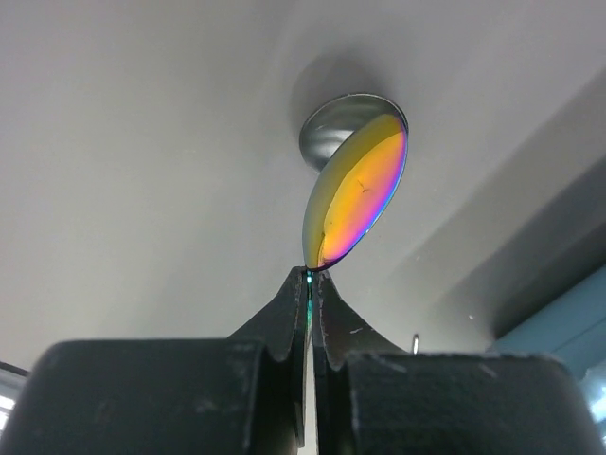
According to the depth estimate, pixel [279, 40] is 16.1 cm from the camera.
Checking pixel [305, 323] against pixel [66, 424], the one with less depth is pixel [66, 424].
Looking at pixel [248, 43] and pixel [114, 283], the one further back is pixel [114, 283].
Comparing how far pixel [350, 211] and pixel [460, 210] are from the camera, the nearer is pixel [350, 211].
